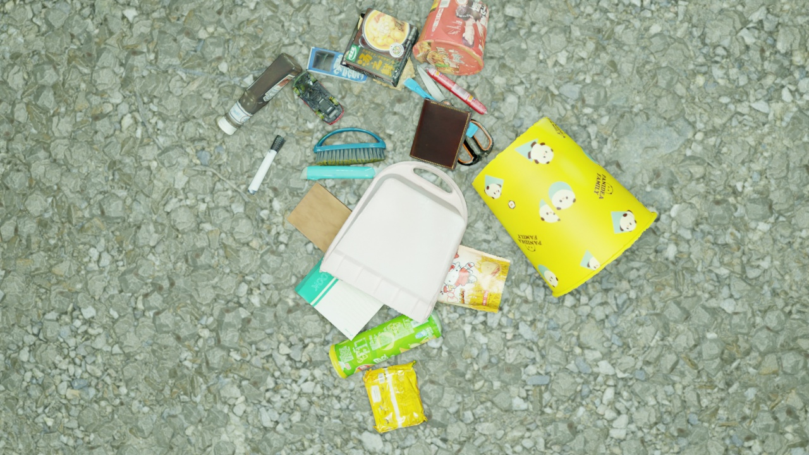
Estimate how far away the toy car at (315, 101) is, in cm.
114.6
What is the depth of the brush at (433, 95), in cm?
113.0
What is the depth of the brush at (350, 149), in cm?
113.9
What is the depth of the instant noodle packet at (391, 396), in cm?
114.9
